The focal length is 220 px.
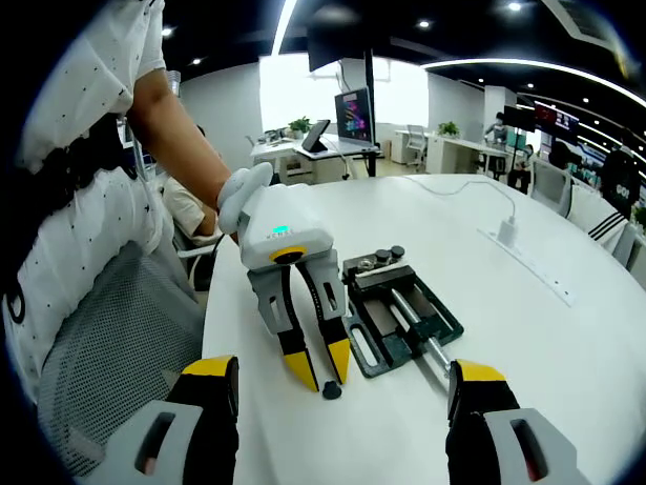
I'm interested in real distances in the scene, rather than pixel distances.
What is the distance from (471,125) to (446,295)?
587.3 centimetres

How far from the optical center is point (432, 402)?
0.155 m

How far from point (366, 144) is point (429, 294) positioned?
673 mm

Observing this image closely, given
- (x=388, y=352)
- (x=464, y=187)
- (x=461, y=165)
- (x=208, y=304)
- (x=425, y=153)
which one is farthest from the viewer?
(x=425, y=153)

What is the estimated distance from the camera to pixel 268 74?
321.6 cm

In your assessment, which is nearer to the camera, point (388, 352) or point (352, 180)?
point (388, 352)

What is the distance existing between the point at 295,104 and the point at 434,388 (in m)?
4.485

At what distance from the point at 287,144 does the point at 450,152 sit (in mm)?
2454

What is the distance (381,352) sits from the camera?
0.678 ft

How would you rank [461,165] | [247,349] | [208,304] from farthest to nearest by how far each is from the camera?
[461,165] → [208,304] → [247,349]

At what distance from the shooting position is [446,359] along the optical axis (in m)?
0.161

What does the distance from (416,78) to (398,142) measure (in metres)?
1.709

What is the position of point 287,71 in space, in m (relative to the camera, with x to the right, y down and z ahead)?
(-0.723, -3.232, 3.257)

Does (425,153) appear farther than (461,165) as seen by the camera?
Yes

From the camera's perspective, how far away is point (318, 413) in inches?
6.43

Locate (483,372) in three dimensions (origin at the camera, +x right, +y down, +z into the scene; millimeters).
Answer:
(92, 74, 87)

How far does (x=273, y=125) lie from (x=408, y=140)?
2.494 metres

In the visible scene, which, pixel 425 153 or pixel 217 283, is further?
pixel 425 153

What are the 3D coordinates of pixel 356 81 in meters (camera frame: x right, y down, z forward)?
(0.599, -3.178, 3.526)

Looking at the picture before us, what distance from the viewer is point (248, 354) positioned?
0.226 metres

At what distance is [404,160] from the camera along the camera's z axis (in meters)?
3.727

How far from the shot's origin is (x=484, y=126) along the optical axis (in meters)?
3.465

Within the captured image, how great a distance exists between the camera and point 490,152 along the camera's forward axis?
7.627 ft
